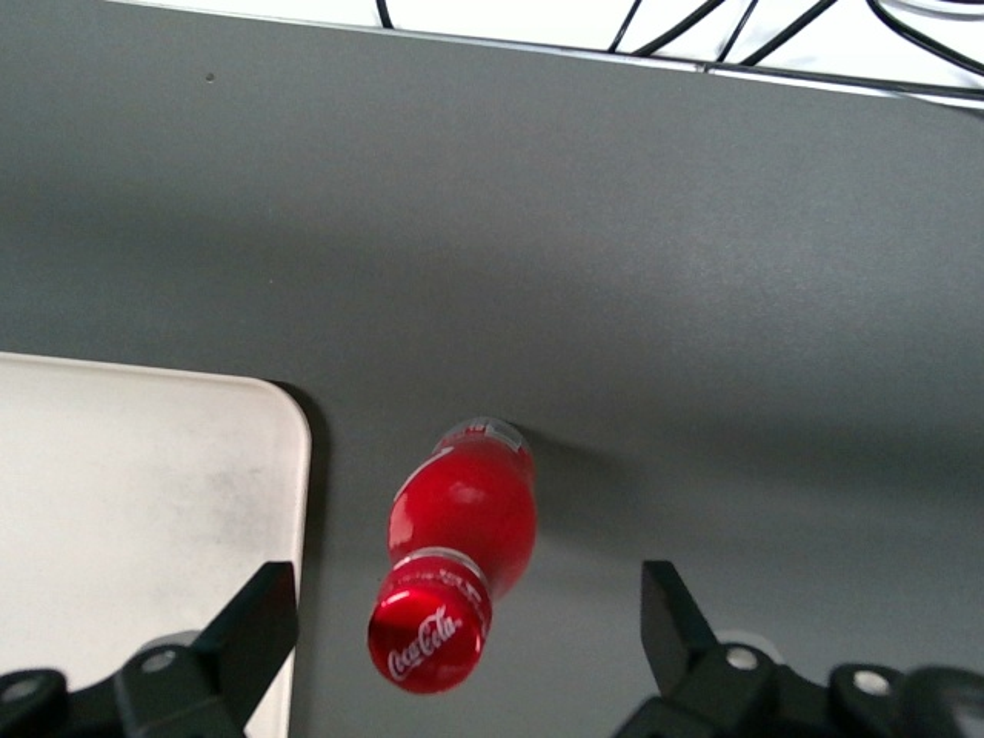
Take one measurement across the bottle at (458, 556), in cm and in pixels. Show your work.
Physical size ≈ 4.3 cm
Edge pixels: (388, 543), (524, 569)
Apparent size = sqrt((524 - 388)^2 + (569 - 543)^2) = 138 px
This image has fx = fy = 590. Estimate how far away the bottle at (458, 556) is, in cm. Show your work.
Depth = focal length * physical size / apparent size = 590 * 4.3 / 138 = 18.4 cm
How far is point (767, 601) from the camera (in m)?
0.31
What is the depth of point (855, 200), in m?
0.30
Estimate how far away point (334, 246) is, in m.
0.31
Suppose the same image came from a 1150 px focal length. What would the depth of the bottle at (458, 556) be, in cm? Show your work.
Depth = focal length * physical size / apparent size = 1150 * 4.3 / 138 = 35.8 cm
